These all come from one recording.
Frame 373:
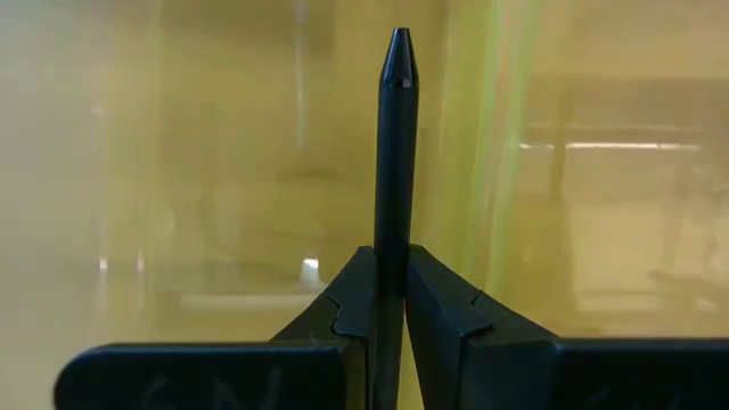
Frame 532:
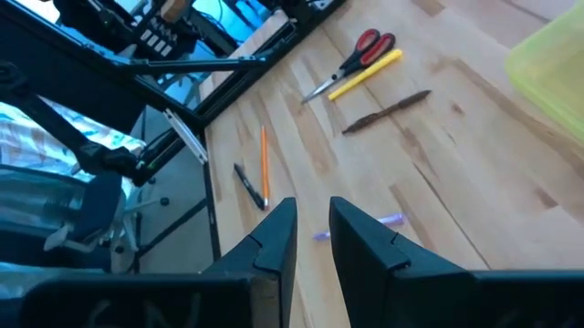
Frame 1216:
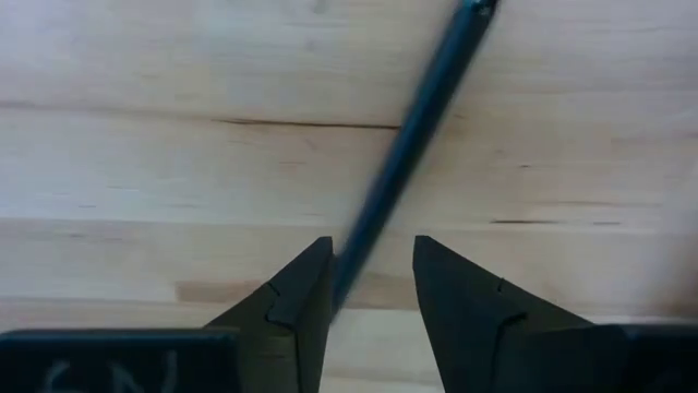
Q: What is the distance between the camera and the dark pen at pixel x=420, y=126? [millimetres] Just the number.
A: 105
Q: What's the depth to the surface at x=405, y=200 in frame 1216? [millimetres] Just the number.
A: 123
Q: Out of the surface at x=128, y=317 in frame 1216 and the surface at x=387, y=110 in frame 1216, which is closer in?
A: surface at x=387, y=110 in frame 1216
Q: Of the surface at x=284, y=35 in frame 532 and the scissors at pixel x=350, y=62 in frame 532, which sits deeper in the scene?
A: surface at x=284, y=35 in frame 532
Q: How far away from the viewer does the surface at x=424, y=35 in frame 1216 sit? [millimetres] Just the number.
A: 94
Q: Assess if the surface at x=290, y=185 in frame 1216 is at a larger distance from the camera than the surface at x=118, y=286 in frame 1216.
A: No
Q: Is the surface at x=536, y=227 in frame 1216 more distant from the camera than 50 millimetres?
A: Yes
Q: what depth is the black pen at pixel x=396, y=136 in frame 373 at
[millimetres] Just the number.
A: 88
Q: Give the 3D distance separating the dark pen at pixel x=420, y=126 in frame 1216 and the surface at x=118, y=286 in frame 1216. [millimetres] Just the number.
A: 146
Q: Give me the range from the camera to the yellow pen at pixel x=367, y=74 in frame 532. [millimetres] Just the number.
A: 490
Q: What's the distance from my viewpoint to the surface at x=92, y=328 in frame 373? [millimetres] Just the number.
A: 159
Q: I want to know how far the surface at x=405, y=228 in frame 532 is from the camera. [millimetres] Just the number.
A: 364
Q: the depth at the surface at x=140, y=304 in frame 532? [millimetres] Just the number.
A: 34
